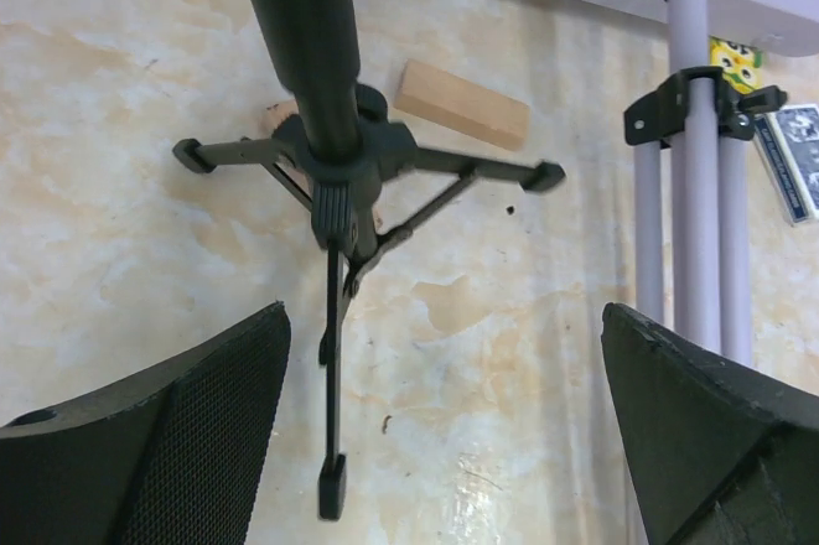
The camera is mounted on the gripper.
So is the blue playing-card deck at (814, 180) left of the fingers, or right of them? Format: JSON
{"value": "right"}
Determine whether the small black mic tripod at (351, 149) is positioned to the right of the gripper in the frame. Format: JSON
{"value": false}
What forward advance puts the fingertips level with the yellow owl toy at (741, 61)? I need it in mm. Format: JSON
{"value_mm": 285}
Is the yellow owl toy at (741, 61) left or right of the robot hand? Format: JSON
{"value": "right"}
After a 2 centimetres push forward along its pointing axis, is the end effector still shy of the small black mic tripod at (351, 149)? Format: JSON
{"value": true}
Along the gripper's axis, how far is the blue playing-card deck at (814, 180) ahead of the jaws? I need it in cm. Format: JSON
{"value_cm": 21}
